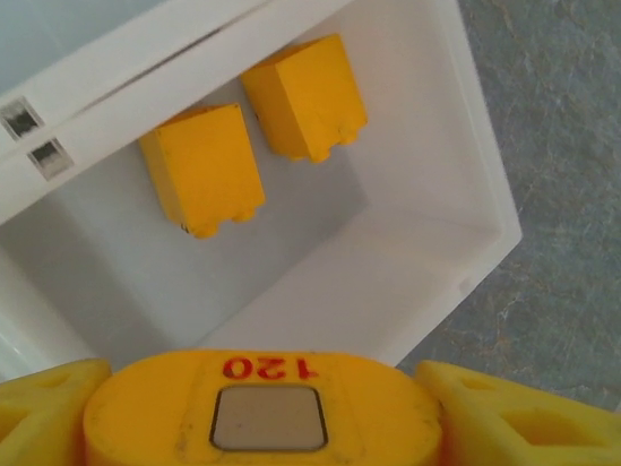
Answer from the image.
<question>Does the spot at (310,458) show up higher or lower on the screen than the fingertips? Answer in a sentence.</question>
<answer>In the photo, the spot at (310,458) appears lower than the fingertips.</answer>
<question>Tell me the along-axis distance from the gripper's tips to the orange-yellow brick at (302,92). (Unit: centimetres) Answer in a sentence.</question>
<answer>In the pointing direction, the distance still to close between the jaws and the orange-yellow brick at (302,92) is 10.1 centimeters.</answer>
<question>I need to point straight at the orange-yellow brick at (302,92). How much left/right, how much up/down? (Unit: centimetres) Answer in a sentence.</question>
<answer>You point straight at the orange-yellow brick at (302,92) after moving 1.4 centimeters to the right and 4.2 centimeters up.</answer>
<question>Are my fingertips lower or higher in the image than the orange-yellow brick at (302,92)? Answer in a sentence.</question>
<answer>The fingertips are lower in the image.</answer>
